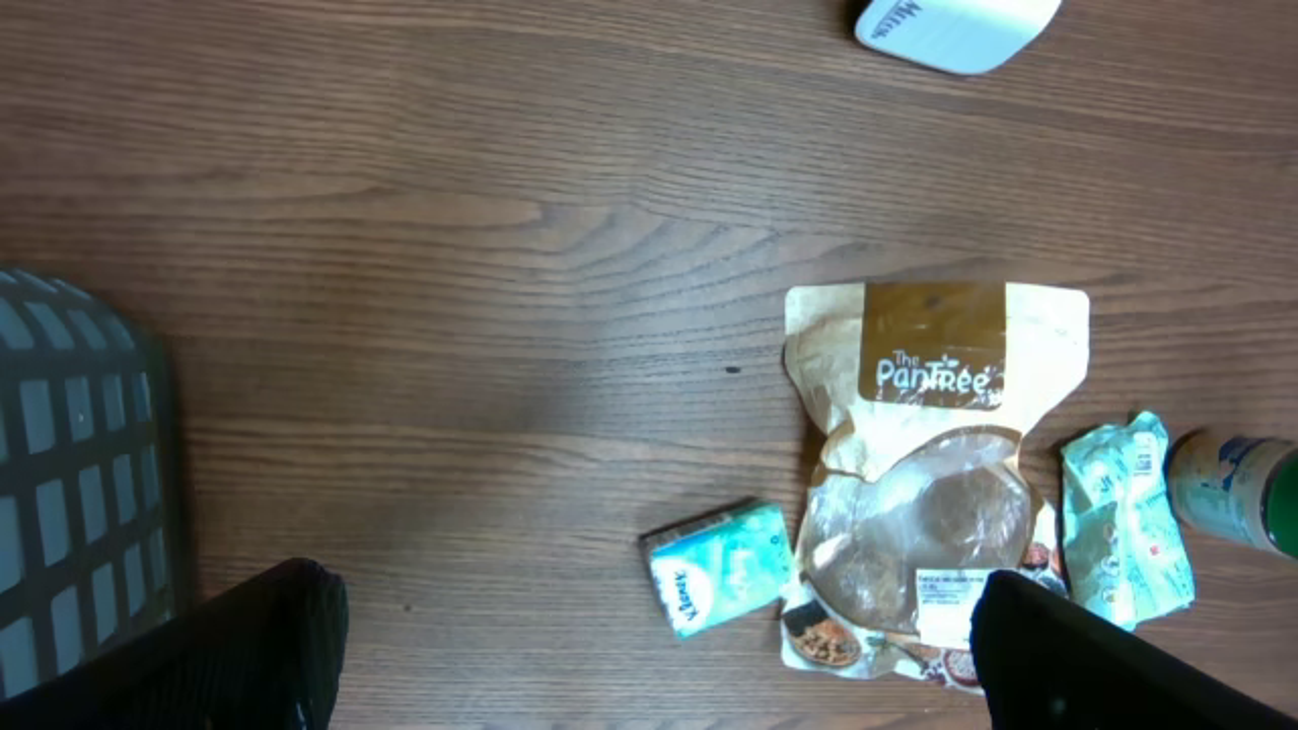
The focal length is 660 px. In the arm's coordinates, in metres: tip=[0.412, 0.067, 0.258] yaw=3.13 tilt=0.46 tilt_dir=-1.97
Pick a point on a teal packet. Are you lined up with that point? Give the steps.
Teal packet: at (718, 558)
Spot straight below the gripper: (562, 411)
Error right in the picture ≈ 0.081 m
Error up in the picture ≈ -0.075 m
Picture right, in the arm's axes = (cos(yaw), sin(yaw)) = (cos(3.13), sin(3.13)) = (-1.000, 0.012)
Picture up, in the arm's axes = (-sin(yaw), cos(yaw)) = (-0.012, -1.000)
Move = error right * picture right + error up * picture up = 0.081 * (-1.000, 0.012) + (-0.075) * (-0.012, -1.000) = (-0.080, 0.076) m
Goal = tip + move = (0.412, 0.067) + (-0.080, 0.076) = (0.332, 0.143) m
Length of the move = sqrt((-0.080)^2 + 0.076^2) = 0.110 m
Lined up (within 0.02 m)? 0.110 >= 0.02, so no
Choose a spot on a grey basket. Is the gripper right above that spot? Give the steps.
Grey basket: at (96, 570)
Spot straight below the gripper: (562, 411)
Error right in the picture ≈ -0.169 m
Error up in the picture ≈ -0.046 m
Picture right, in the arm's axes = (cos(yaw), sin(yaw)) = (cos(3.13), sin(3.13)) = (-1.000, 0.012)
Picture up, in the arm's axes = (-sin(yaw), cos(yaw)) = (-0.012, -1.000)
Move = error right * picture right + error up * picture up = -0.169 * (-1.000, 0.012) + (-0.046) * (-0.012, -1.000) = (0.170, 0.044) m
Goal = tip + move = (0.412, 0.067) + (0.170, 0.044) = (0.582, 0.111) m
Length of the move = sqrt(0.170^2 + 0.044^2) = 0.176 m
Lined up (within 0.02 m)? 0.176 >= 0.02, so no
